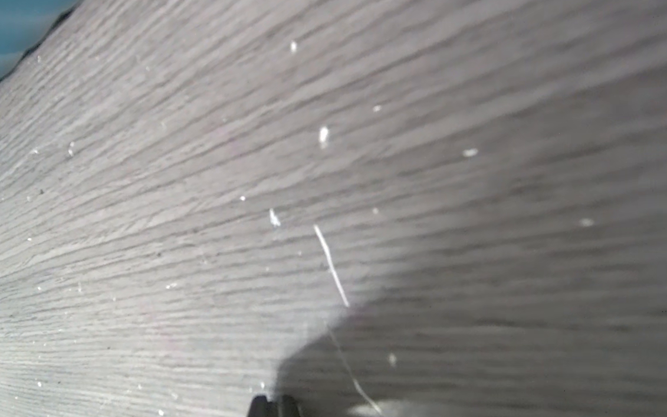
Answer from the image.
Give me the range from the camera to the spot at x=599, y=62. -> Approximately 57 mm.
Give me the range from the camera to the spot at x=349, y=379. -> Approximately 88 mm.
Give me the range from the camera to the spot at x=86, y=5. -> Approximately 100 mm.
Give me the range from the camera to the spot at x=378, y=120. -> Approximately 72 mm.
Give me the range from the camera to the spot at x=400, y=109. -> Approximately 70 mm.
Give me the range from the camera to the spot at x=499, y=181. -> Approximately 66 mm.
